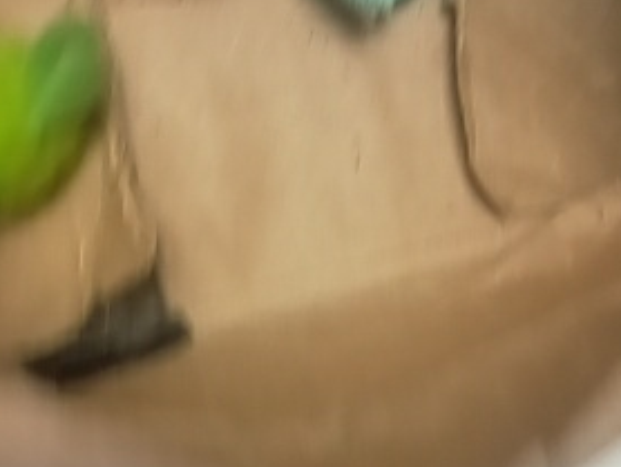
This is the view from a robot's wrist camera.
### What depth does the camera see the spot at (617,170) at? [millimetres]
It's 229 millimetres away.

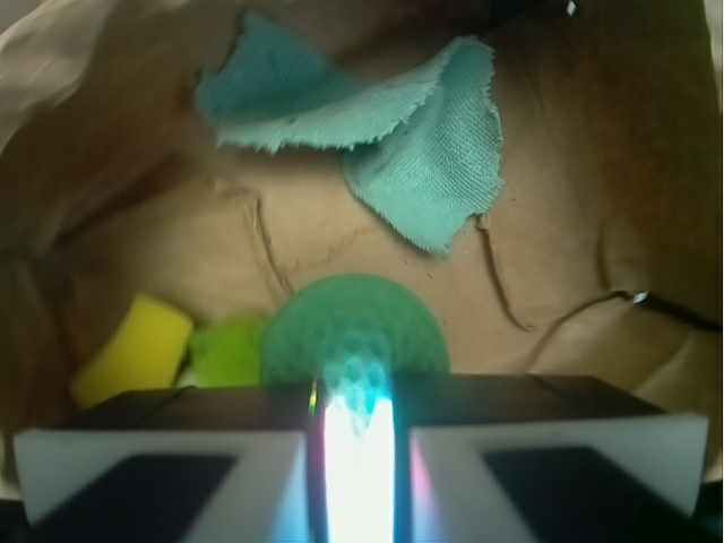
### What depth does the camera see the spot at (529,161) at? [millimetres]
It's 182 millimetres away.

